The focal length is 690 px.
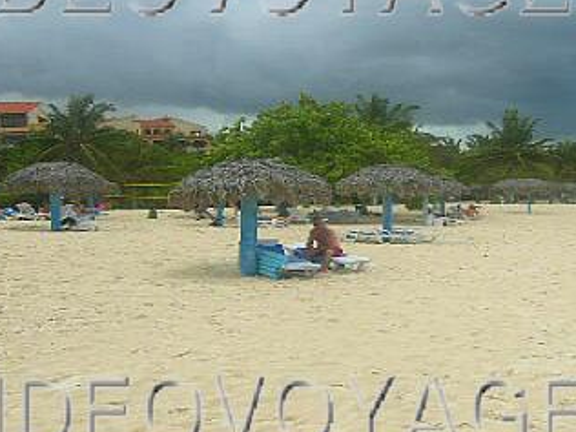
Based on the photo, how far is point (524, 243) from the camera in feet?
56.2

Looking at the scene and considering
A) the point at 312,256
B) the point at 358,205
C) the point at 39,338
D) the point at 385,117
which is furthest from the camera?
the point at 385,117

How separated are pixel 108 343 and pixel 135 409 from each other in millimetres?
1977

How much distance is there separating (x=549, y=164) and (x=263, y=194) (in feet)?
152

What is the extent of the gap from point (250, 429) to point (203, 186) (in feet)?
23.1

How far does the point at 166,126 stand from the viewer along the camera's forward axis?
7585 cm

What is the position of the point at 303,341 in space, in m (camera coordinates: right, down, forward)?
(0.16, 1.21, 6.65)

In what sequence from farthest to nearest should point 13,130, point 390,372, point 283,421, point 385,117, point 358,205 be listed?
1. point 13,130
2. point 385,117
3. point 358,205
4. point 390,372
5. point 283,421

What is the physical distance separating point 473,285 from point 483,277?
2.71ft

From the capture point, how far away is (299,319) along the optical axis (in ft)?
25.3

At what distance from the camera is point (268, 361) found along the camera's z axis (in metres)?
5.95

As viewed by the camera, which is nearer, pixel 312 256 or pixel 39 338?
pixel 39 338

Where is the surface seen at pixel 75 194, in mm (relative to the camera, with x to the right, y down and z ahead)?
(-6436, -666, 21924)

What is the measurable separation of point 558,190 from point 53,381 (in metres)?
41.2

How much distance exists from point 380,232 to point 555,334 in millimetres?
10866

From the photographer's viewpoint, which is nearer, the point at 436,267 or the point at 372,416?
the point at 372,416

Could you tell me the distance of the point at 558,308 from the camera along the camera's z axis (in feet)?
26.6

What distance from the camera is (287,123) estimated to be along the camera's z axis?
1081 inches

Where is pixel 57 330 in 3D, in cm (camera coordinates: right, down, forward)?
(-233, 117, 733)

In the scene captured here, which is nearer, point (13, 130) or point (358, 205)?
point (358, 205)

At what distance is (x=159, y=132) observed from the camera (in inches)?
2934

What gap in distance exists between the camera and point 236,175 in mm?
11197

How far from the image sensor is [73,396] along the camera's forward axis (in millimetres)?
5169
